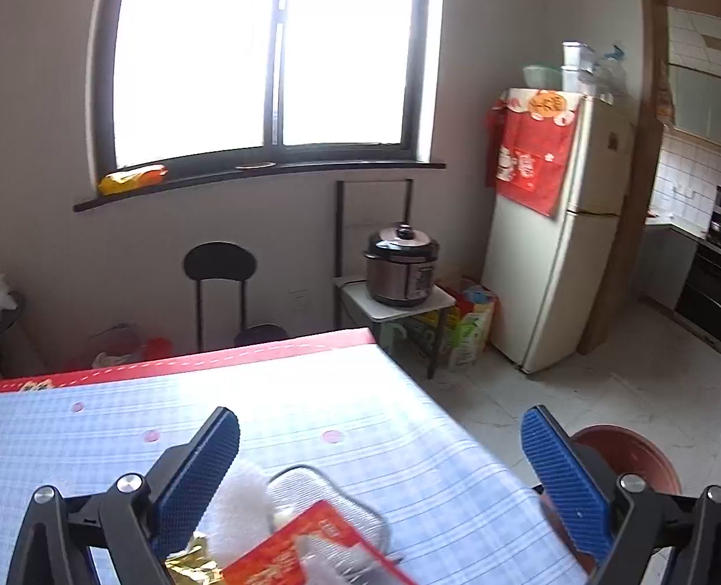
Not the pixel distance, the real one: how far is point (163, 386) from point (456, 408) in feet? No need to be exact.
About 4 ft

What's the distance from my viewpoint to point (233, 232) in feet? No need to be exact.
About 4 ft

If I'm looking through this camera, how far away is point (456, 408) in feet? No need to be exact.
About 5 ft

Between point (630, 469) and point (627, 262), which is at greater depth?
Point (627, 262)

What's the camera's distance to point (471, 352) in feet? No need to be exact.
About 5 ft

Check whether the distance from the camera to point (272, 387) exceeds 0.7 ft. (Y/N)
Y

